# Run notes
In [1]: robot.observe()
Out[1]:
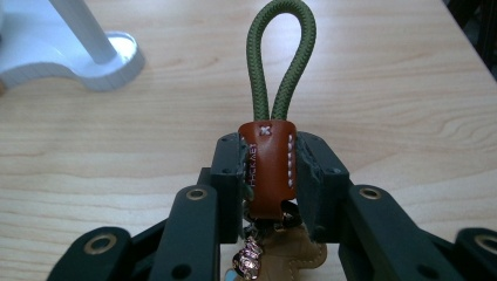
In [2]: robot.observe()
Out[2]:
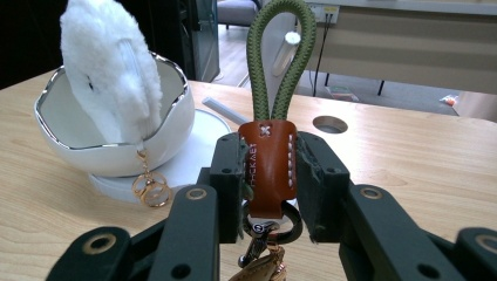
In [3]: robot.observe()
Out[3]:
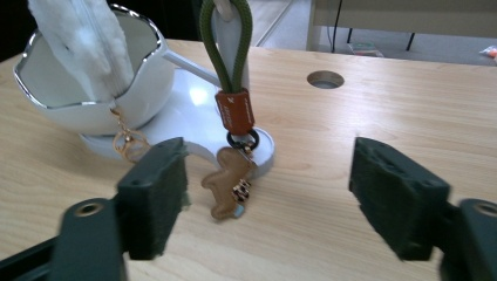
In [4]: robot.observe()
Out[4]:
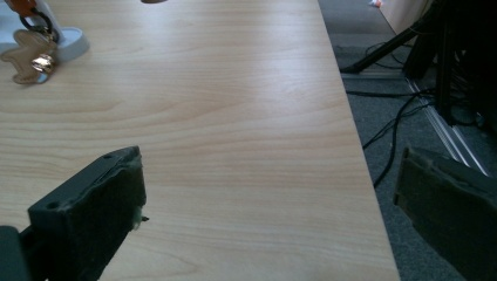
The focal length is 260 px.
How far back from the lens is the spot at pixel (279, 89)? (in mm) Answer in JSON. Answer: {"value_mm": 233}
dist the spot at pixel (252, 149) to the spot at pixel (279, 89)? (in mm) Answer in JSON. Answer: {"value_mm": 75}
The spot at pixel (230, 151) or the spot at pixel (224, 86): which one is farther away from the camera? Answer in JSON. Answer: {"value": "spot at pixel (224, 86)"}
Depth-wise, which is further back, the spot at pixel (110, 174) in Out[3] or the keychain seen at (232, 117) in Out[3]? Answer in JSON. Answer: {"value": "spot at pixel (110, 174) in Out[3]"}
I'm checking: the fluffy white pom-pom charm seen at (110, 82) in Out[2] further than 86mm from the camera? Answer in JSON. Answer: {"value": true}
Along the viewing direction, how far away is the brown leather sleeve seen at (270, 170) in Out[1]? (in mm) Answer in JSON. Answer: {"value_mm": 92}
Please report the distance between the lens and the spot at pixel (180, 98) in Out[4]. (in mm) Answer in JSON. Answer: {"value_mm": 230}
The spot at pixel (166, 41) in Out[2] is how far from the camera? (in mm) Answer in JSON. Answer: {"value_mm": 1339}
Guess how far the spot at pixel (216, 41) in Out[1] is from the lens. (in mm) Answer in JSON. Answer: {"value_mm": 239}
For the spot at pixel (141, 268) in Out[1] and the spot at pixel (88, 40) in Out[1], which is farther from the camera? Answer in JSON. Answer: {"value": "spot at pixel (88, 40) in Out[1]"}
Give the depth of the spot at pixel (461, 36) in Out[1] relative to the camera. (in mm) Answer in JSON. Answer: {"value_mm": 220}
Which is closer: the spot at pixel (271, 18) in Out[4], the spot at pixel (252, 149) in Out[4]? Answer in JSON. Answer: {"value": "spot at pixel (252, 149) in Out[4]"}
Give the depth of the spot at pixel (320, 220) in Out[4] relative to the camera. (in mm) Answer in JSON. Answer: {"value_mm": 148}
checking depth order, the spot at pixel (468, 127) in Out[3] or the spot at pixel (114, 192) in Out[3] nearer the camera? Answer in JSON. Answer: {"value": "spot at pixel (114, 192) in Out[3]"}
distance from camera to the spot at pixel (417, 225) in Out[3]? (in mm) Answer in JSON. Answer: {"value_mm": 68}
